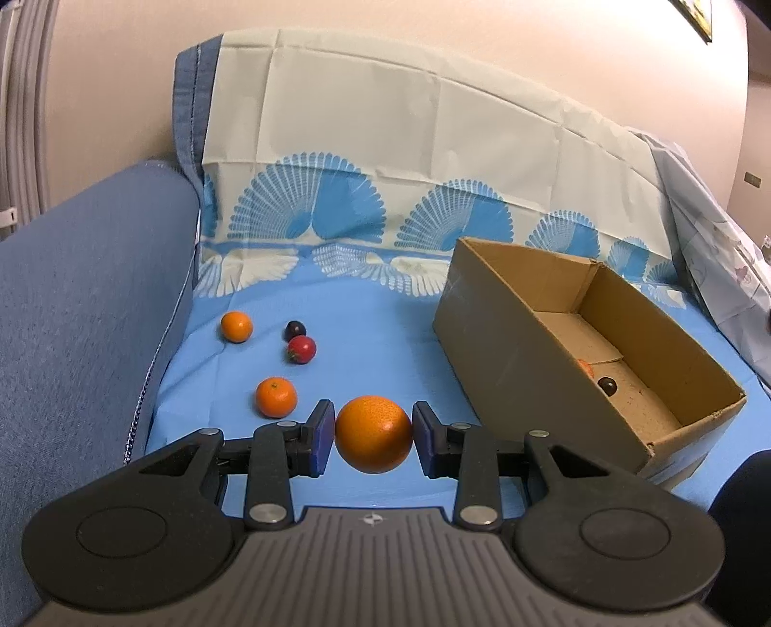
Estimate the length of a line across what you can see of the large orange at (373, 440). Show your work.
Real span ≈ 3.3 cm
Endpoints: (373, 395), (373, 474)
Span in pixels = 474 - 395 = 79 px
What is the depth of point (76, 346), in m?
0.167
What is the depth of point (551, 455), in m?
0.081
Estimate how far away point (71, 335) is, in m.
0.165
